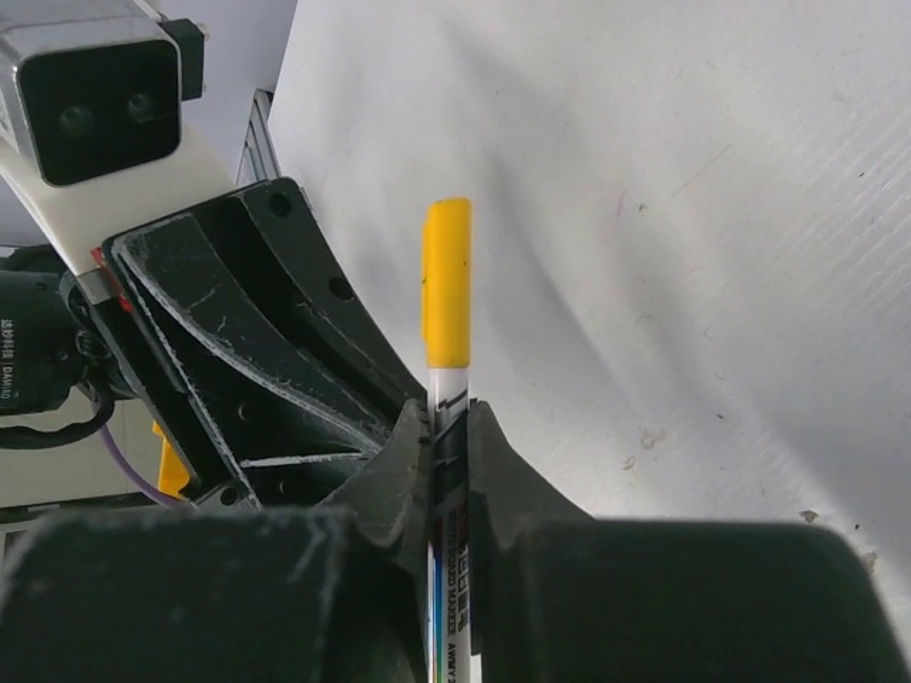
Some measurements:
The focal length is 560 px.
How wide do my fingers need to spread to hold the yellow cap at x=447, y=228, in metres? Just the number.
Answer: 0.012
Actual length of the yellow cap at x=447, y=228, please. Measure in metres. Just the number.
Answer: 0.041
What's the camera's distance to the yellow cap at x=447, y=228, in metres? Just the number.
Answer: 0.137
